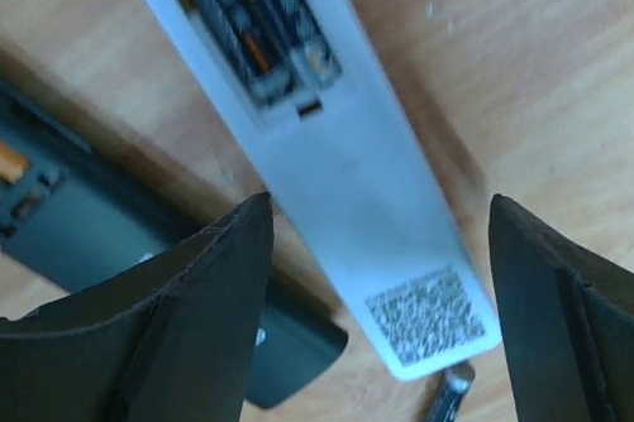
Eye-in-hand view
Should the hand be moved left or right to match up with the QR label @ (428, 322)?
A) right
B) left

A)

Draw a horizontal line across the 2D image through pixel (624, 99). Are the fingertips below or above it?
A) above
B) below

B)

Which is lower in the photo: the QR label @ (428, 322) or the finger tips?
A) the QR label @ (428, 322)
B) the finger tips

A)

